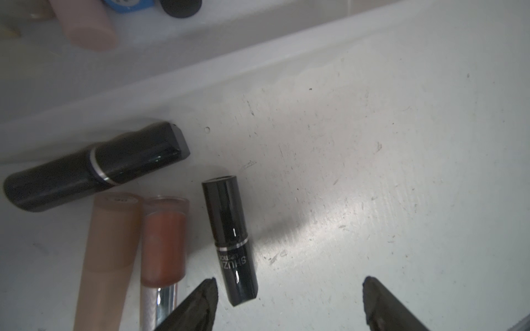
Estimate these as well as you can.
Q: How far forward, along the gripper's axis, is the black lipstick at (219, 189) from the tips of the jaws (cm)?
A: 3.0 cm.
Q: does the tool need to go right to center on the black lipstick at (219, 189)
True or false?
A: False.
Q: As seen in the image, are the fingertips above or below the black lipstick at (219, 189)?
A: Below.
